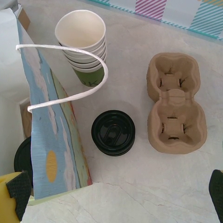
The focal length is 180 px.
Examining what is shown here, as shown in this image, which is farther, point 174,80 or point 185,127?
point 174,80

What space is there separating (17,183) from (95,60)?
30.0cm

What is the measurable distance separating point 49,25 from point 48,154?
49.6 centimetres

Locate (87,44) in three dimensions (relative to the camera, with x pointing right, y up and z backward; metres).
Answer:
(-0.045, 0.129, -0.349)

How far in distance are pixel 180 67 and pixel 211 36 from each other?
0.741ft

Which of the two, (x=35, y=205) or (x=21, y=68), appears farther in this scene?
(x=35, y=205)

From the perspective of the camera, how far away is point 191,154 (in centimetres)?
40.9

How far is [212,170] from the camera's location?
1.298 ft

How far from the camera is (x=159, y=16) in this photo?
54.9 cm

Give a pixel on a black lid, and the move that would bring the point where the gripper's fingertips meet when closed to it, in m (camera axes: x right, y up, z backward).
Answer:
(23,156), offset (-0.145, -0.037, -0.204)

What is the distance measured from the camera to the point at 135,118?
1.449ft

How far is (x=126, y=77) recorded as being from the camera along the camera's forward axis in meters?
0.481

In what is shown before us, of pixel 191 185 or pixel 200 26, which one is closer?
pixel 191 185

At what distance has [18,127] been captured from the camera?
1.232 feet

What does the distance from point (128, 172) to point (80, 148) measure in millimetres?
117

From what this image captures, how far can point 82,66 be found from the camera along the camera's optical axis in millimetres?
358

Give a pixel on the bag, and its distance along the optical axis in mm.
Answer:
[49,139], 187 mm

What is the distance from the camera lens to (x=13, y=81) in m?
0.326

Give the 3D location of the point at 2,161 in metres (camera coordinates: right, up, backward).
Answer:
(-0.178, -0.081, -0.301)
